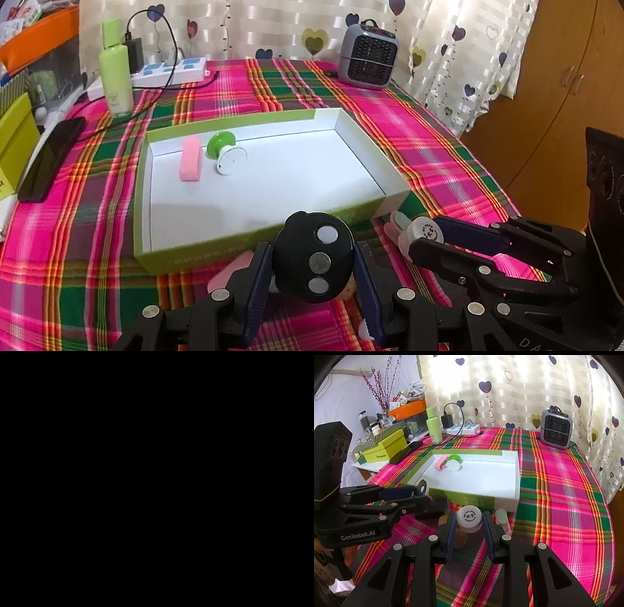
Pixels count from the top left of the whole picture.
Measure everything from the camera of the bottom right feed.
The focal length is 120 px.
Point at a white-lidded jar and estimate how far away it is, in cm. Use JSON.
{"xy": [469, 517], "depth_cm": 11.9}
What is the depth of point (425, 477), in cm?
29.5
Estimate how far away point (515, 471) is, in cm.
26.0
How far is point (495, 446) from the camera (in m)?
0.365
